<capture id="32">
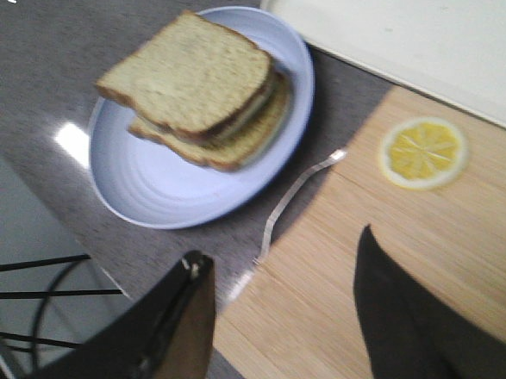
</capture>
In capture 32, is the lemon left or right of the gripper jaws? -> Right.
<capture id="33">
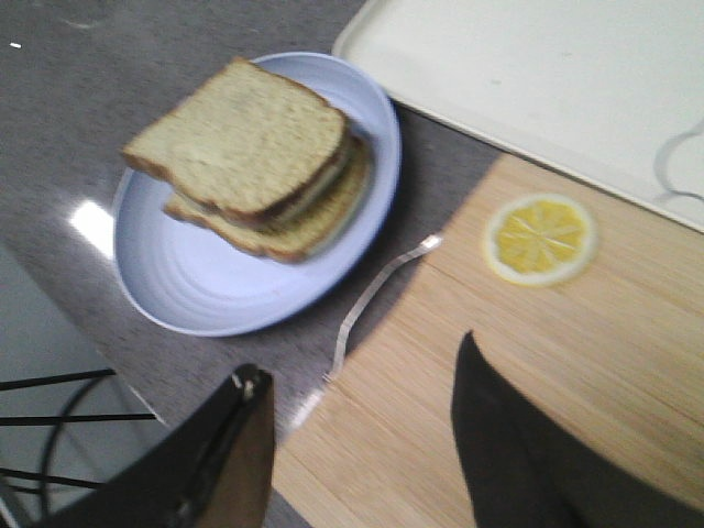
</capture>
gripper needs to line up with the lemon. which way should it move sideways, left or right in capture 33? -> Right.
